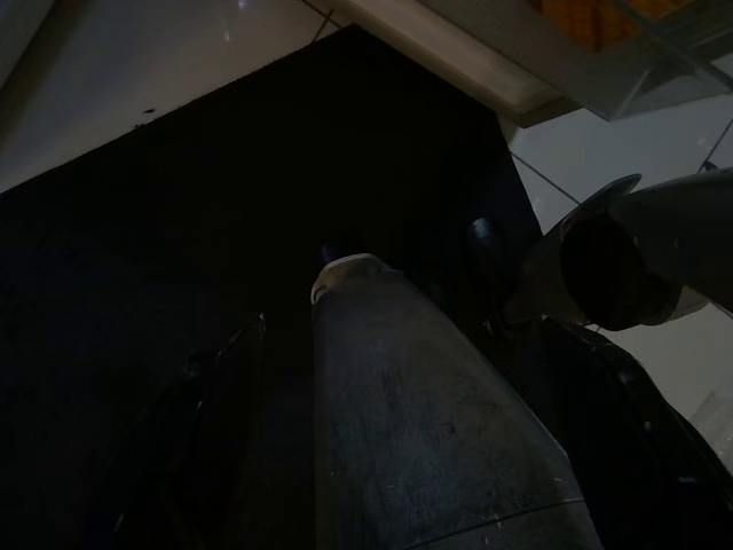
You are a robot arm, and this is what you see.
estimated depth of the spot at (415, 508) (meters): 0.099
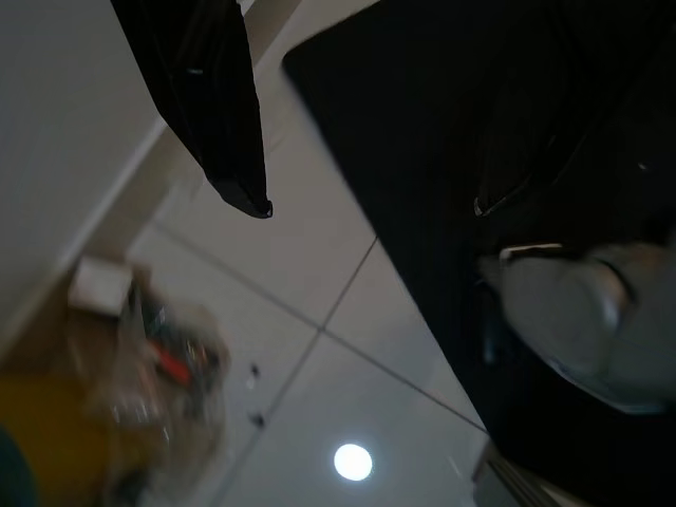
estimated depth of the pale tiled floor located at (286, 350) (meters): 0.646
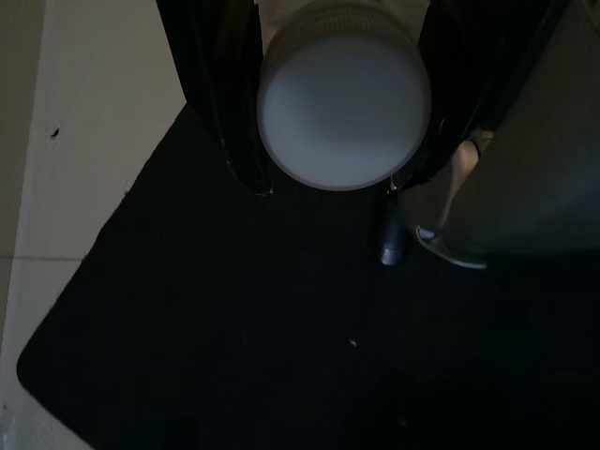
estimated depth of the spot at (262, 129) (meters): 0.078
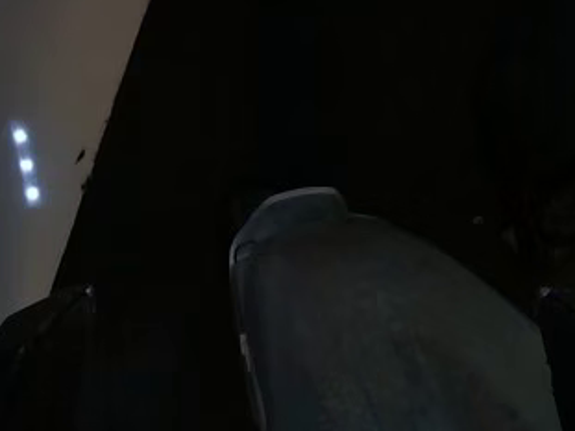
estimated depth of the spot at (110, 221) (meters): 0.606
